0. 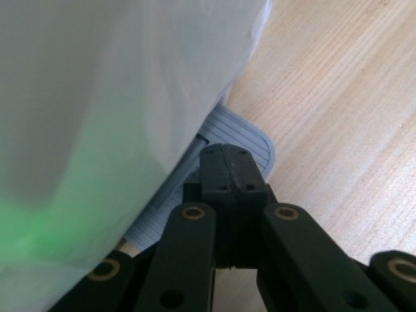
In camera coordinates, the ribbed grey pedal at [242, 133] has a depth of 13.3cm.
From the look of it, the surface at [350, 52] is 14.1cm from the camera.
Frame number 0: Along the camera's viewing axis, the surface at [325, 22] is 15.0cm out.
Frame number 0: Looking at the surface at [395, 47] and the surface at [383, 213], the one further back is the surface at [395, 47].
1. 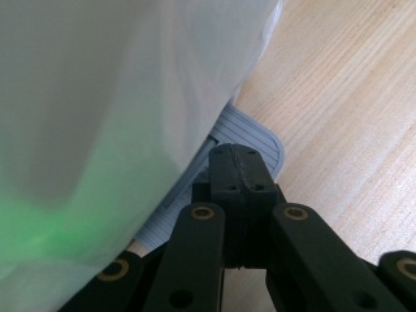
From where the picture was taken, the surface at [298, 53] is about 14.5cm away.
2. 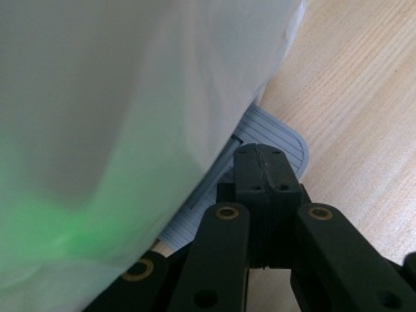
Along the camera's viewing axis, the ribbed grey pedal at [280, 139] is 12.7cm out.
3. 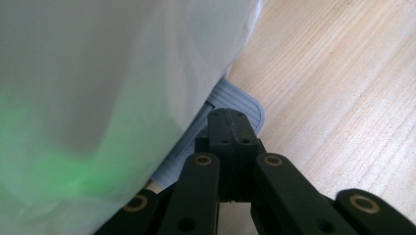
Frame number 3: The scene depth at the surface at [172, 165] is 10.9cm.
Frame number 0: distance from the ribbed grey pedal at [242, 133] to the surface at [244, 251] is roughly 6.5cm
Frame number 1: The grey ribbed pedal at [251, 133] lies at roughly 13.2cm from the camera.
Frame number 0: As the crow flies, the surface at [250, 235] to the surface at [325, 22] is 12.7cm.
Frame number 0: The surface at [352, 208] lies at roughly 11.3cm from the camera.
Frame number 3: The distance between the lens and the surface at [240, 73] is 14.0cm.
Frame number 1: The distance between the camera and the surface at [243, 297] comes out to 10.7cm.
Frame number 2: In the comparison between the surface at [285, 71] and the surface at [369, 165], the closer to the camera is the surface at [369, 165].
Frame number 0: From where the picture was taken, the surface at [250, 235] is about 7.9cm away.
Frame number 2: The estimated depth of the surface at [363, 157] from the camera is 11.6cm.
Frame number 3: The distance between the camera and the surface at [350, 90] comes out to 12.2cm.
